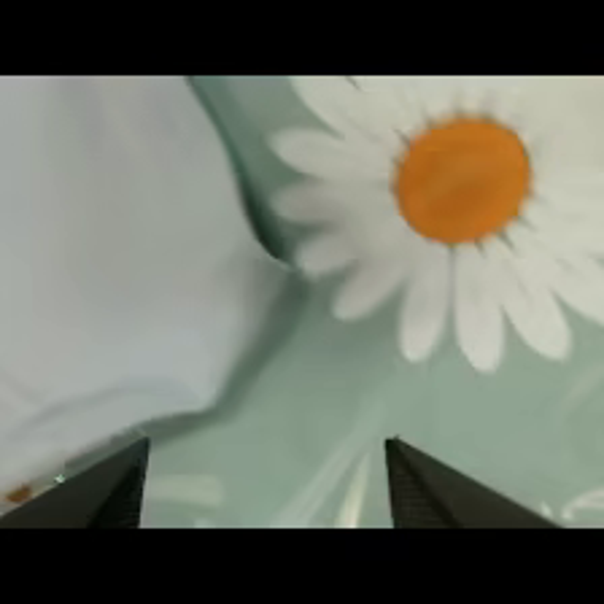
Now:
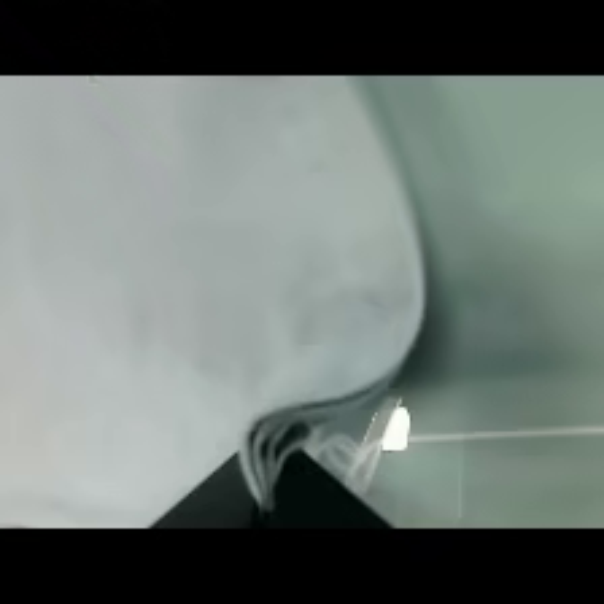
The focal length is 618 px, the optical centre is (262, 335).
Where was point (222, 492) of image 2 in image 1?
on the gripper
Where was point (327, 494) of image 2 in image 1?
on the gripper
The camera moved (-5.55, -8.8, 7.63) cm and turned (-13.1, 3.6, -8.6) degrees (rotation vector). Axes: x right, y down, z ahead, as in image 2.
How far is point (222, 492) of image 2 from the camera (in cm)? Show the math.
In image 1: it moves with the camera, so can't triangulate
Depth by eye ≈ 15.0 cm
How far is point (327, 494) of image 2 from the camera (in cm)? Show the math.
In image 1: it moves with the camera, so can't triangulate
Depth by eye ≈ 14.7 cm
